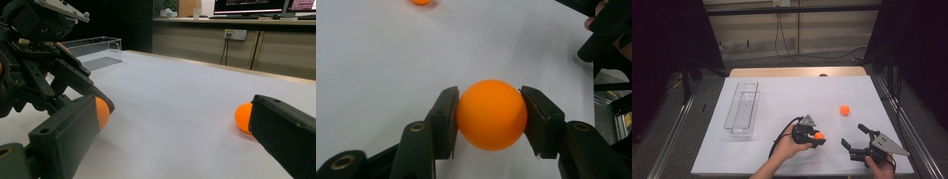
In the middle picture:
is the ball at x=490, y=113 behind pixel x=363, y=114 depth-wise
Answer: nope
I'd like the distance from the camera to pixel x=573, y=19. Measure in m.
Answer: It's about 0.311 m away.
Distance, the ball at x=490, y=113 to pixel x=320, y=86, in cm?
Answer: Looks like 14.7 cm.
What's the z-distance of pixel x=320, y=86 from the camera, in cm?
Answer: Pixel x=320, y=86 sits about 13.1 cm away.
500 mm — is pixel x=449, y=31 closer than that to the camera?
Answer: yep
